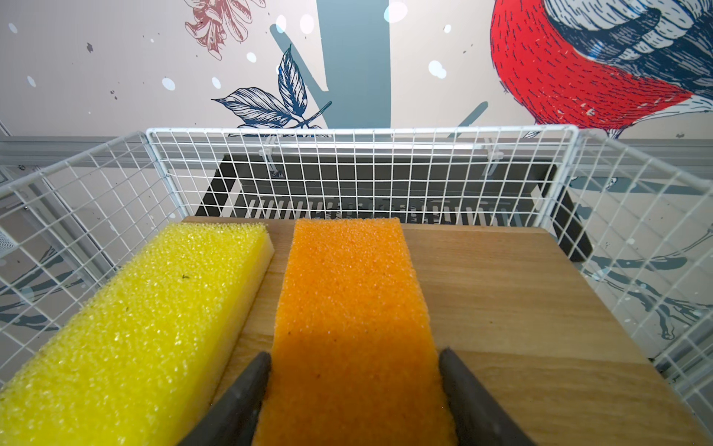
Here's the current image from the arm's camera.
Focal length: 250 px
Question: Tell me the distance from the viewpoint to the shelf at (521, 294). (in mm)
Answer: 145 millimetres

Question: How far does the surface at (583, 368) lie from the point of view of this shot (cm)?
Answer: 11.2 centimetres

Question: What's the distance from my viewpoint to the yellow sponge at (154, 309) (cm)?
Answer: 11.6 centimetres

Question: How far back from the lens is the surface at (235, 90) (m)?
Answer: 0.346 metres

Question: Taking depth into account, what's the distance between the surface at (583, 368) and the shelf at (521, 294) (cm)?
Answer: 4.0 centimetres

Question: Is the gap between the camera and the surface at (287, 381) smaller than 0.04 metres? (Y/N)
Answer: N

